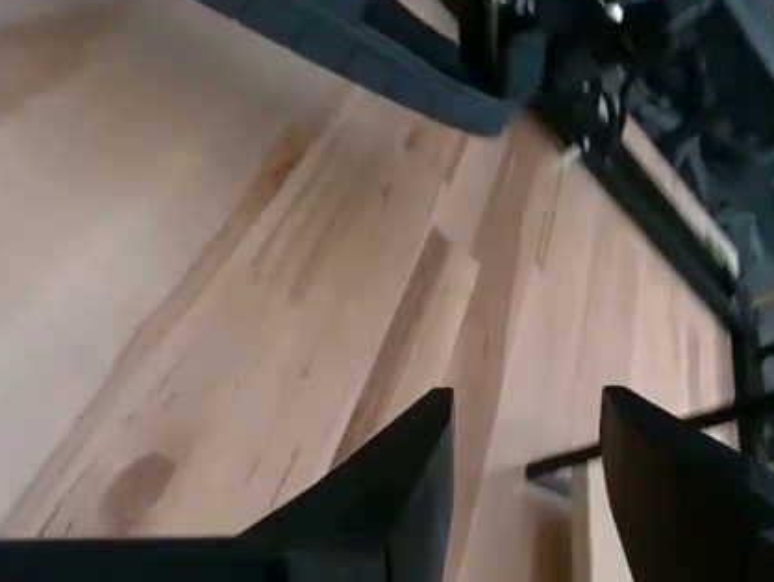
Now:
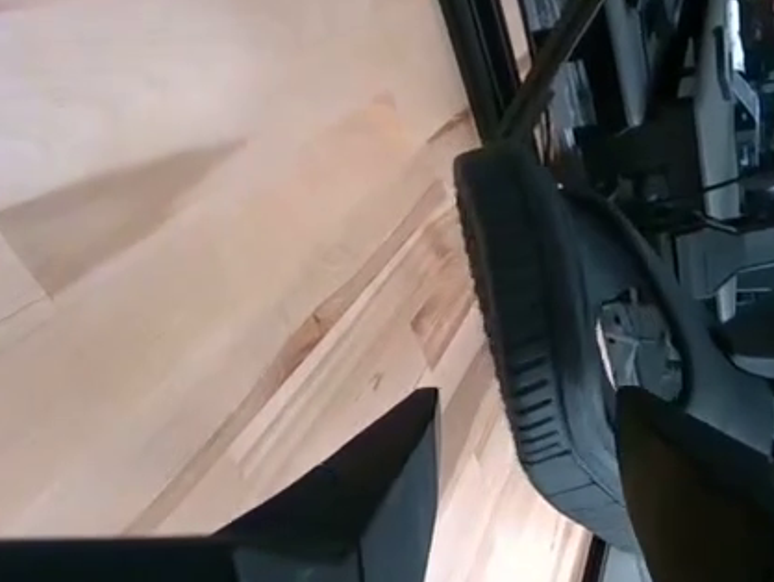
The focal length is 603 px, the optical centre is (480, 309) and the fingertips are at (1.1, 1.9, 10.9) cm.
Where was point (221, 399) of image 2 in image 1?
[211, 208]
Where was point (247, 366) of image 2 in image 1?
[227, 180]
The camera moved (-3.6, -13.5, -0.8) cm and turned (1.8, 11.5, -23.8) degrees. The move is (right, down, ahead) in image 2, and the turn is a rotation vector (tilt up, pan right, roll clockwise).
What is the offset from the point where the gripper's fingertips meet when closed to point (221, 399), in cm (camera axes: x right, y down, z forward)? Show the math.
Match in image 1: (211, 208)
Lens distortion: small
Corrected for the turn = (211, 208) rotated by (-1.8, -11.5, 23.8) degrees = (126, 81)
Parallax in y = 81 - 399 = -318 px
Pixels from centre = 81 - 309 = -228 px
Depth = (focal length × move down - pixels from centre × move ahead) / parallax = (603 × (-13.5) - (-228) × (-0.8)) / (-318) = (-8140.5 - 182.4) / (-318) = -8322.9 / (-318) = 26.2 cm
Right of the camera = (x - centre x) × depth / focal length = (221 - 480) × 26.2 / 603 = -11.3 cm
Down from the camera = (y - centre y) × depth / focal length = (399 - 309) × 26.2 / 603 = 3.9 cm
Offset = (right, down, depth) - fingertips = (-11.3, 3.9, 26.2) - (1.1, 1.9, 10.9) = (-12.4, 2.0, 15.3) cm
Would closing now pinch that exact spot? no
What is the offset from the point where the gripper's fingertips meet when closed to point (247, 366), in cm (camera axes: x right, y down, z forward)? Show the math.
Match in image 1: (227, 180)
Lens distortion: small
Corrected for the turn = (227, 180) rotated by (-1.8, -11.5, 23.8) degrees = (157, 62)
Parallax in y = 62 - 366 = -304 px
Pixels from centre = 62 - 309 = -247 px
Depth = (focal length × move down - pixels from centre × move ahead) / parallax = (603 × (-13.5) - (-247) × (-0.8)) / (-304) = (-8140.5 - 197.6) / (-304) = -8338.1 / (-304) = 27.4 cm
Right of the camera = (x - centre x) × depth / focal length = (247 - 480) × 27.4 / 603 = -10.6 cm
Down from the camera = (y - centre y) × depth / focal length = (366 - 309) × 27.4 / 603 = 2.6 cm
Offset = (right, down, depth) - fingertips = (-10.6, 2.6, 27.4) - (1.1, 1.9, 10.9) = (-11.7, 0.7, 16.5) cm
Would closing now pinch that exact spot? no
